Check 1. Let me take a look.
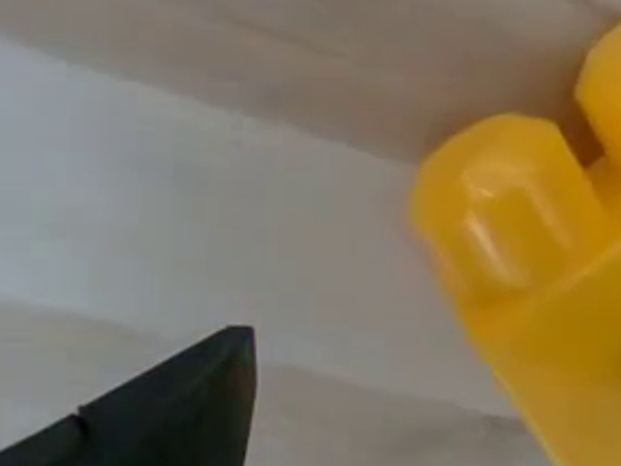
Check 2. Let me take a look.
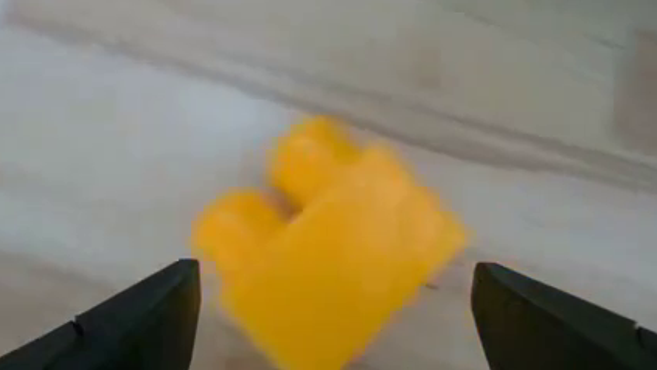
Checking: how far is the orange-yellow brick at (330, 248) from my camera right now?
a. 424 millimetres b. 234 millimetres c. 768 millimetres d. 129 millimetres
d.
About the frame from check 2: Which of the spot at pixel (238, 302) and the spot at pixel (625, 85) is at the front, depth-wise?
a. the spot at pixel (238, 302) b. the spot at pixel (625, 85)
a.
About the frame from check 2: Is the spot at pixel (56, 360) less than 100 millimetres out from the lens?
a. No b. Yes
b.
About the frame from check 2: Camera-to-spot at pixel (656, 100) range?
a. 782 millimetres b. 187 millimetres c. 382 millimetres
b.
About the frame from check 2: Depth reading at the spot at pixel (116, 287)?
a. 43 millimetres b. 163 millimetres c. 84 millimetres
b.
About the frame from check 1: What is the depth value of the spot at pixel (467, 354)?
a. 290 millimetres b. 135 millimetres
b.
